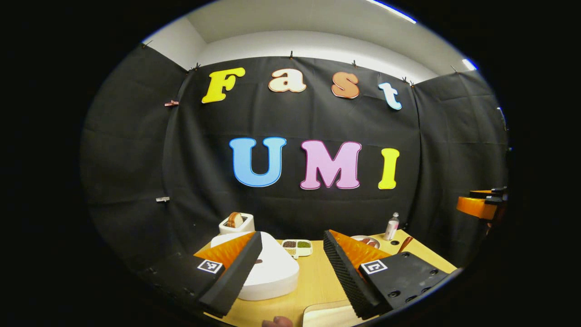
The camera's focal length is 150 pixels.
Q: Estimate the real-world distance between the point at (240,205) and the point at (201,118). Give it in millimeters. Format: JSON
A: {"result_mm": 660}
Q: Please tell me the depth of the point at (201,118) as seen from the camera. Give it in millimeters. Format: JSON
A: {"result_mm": 746}
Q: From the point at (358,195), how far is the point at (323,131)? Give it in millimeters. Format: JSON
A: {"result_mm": 468}
